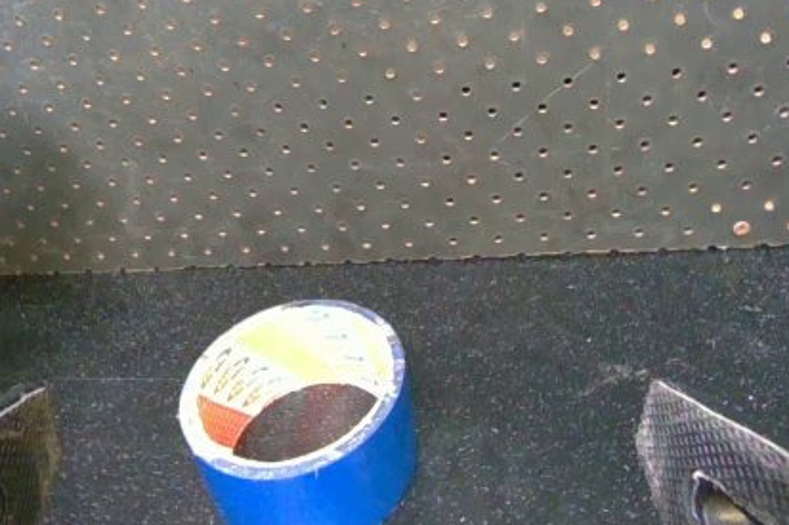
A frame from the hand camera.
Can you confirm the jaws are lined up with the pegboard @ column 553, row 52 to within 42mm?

No.

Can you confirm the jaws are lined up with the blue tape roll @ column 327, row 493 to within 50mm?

No.

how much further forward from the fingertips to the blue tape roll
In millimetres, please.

66mm.

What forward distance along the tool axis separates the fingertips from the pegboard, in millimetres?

236mm.

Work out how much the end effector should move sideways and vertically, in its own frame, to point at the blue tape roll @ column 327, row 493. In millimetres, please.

Left 9mm, down 114mm.

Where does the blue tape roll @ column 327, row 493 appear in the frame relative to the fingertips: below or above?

Below.

